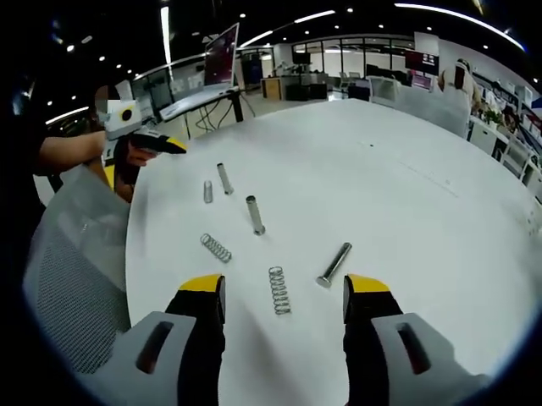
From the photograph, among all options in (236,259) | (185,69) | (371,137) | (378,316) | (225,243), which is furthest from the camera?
(185,69)

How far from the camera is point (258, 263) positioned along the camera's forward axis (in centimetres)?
20.3

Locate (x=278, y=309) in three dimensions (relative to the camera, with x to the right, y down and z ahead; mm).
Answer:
(0, 111, 157)

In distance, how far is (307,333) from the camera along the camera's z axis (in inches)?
5.29

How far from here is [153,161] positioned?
51.5 centimetres

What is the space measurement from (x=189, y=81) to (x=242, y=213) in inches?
238.92

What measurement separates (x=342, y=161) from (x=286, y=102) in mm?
4717

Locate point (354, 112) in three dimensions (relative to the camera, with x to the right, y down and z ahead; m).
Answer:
(0.343, -0.397, 0.687)

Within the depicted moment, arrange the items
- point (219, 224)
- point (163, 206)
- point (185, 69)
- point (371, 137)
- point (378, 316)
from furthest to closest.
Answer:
point (185, 69) → point (371, 137) → point (163, 206) → point (219, 224) → point (378, 316)

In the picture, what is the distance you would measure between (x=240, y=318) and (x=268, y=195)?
0.194 m

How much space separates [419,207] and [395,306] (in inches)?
9.85

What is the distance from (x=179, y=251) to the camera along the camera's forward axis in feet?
0.732

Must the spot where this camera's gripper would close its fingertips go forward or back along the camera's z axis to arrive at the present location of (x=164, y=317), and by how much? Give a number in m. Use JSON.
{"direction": "back", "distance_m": 0.070}

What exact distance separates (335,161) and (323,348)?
33.1 cm

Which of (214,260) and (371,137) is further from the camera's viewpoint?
(371,137)

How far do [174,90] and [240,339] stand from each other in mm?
6222

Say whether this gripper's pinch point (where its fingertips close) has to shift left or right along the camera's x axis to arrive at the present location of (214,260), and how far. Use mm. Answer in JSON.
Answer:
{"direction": "left", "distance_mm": 84}

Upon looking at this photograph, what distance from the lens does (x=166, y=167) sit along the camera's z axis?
1.499ft

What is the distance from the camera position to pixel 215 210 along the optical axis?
28.3 centimetres

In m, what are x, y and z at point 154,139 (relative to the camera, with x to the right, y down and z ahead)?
(-0.237, -0.116, 0.272)

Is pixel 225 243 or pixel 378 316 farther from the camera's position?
pixel 225 243

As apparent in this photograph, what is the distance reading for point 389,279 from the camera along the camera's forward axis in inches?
6.32

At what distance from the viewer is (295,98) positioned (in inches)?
177.97

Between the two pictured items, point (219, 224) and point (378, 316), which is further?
point (219, 224)

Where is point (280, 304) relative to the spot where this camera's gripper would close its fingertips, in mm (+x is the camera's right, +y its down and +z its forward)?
(-1, 45, 36)

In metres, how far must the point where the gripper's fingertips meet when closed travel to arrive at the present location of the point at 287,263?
0.074

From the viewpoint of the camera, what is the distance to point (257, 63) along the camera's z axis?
15.436 feet
